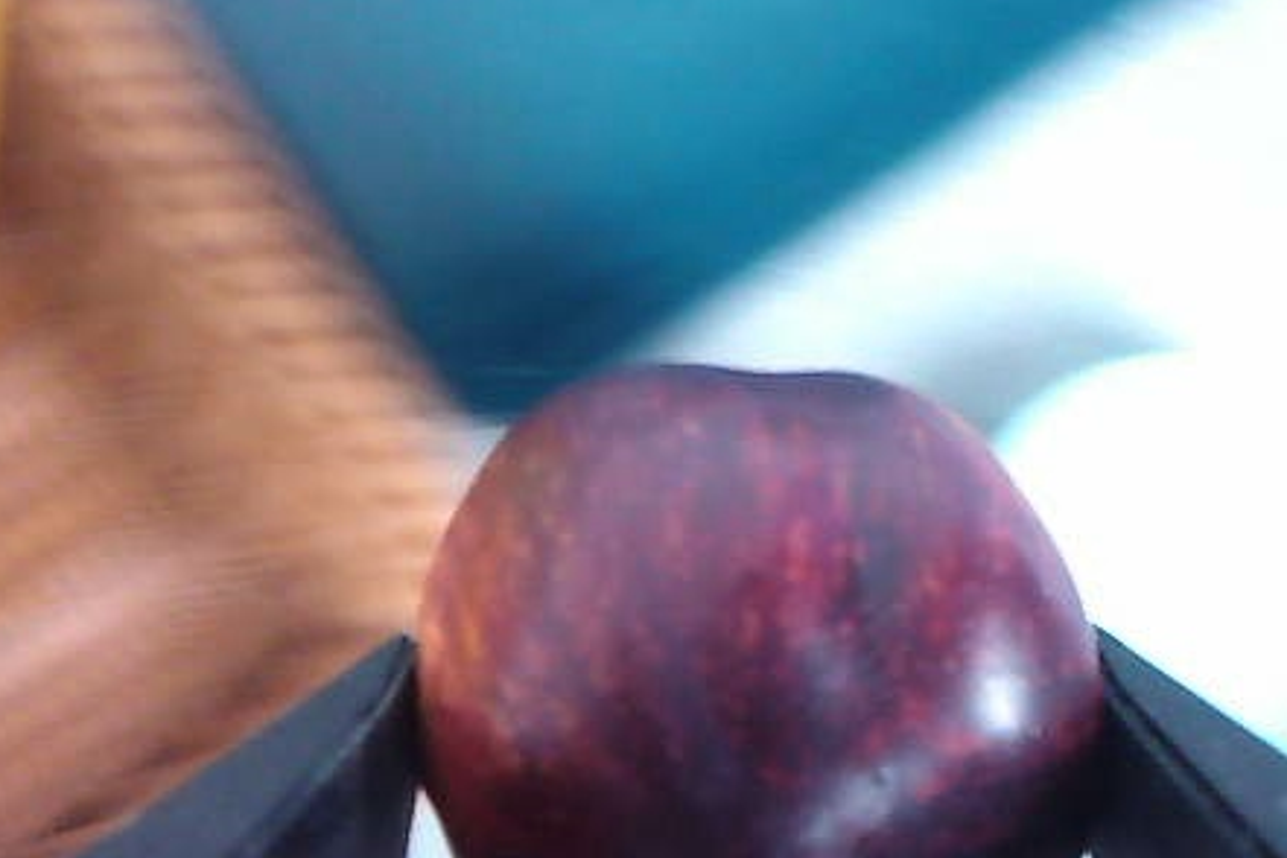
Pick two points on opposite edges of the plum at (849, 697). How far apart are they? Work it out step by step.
Actual size: about 5.3 cm
Opposite edges: (424, 697), (1101, 697)
Apparent size = 1101 - 424 = 677 px
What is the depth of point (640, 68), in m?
0.340
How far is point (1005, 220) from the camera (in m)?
0.351
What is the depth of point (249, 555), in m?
0.288
